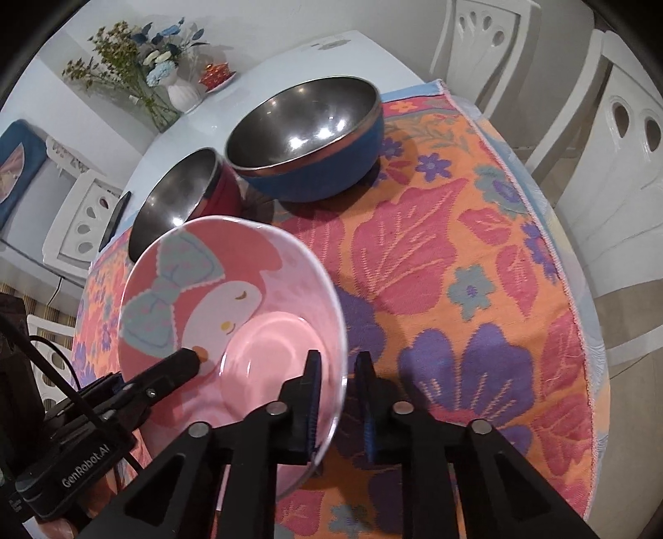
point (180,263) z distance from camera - 13.3 cm
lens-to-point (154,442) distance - 9.8 cm
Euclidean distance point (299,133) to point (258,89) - 39.0 cm
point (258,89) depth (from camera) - 39.9 cm
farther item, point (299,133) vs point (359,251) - Point (299,133)
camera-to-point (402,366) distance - 12.8 cm
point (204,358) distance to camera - 15.6 cm
